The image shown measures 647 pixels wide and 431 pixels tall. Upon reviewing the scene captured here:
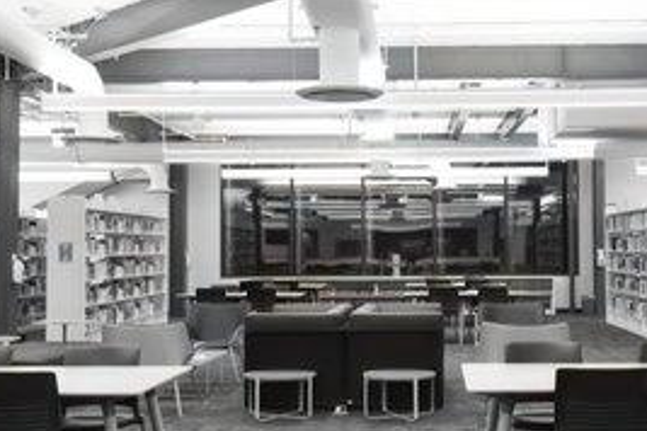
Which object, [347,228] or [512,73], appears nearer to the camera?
[512,73]

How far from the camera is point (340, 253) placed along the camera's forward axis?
2129cm

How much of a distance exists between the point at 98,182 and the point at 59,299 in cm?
707

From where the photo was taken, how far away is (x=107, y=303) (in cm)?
1374

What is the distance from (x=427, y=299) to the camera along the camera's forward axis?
15676 mm

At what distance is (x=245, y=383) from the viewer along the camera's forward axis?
29.6 feet

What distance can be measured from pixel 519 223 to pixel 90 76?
13585mm

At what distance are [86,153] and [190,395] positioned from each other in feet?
21.5

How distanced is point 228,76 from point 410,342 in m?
3.47

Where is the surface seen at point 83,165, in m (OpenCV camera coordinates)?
(-3.63, -0.76, 16.07)

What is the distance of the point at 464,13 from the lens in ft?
29.1

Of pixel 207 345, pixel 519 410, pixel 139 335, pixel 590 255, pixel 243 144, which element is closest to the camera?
pixel 519 410

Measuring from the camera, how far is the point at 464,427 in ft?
25.6

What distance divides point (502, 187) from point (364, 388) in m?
13.1

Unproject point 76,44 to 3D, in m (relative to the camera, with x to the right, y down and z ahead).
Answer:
(-2.15, -1.49, 9.24)

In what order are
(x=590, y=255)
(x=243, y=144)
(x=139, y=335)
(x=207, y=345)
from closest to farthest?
(x=139, y=335), (x=207, y=345), (x=243, y=144), (x=590, y=255)

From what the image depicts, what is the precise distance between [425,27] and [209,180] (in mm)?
11647

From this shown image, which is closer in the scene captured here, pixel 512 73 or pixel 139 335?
pixel 139 335

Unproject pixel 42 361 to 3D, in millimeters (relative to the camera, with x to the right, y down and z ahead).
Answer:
(-1746, 913, 6627)

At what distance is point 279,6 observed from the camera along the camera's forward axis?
8.74 meters

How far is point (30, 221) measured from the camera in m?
16.2

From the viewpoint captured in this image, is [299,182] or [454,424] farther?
[299,182]

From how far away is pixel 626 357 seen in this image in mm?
12026
